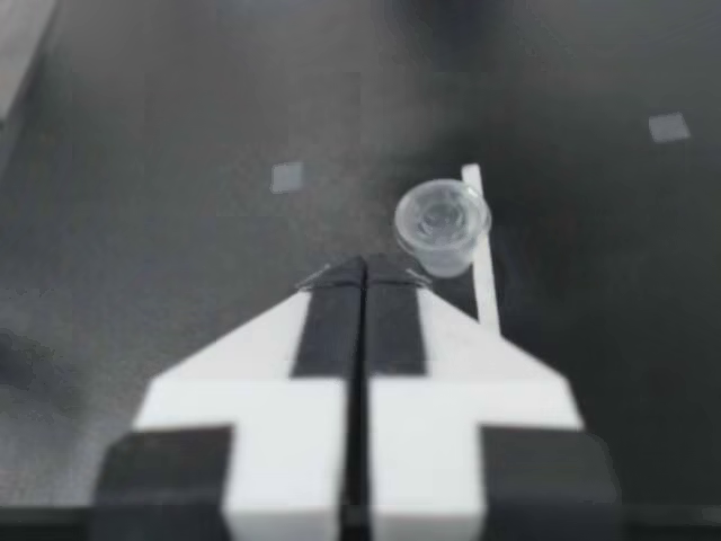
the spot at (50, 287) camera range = 0.41 m
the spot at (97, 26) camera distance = 0.57 m
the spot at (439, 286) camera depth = 0.36 m
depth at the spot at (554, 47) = 0.45 m
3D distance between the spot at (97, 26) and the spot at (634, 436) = 0.50 m
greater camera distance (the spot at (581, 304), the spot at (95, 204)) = The spot at (95, 204)
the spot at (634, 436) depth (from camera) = 0.29 m
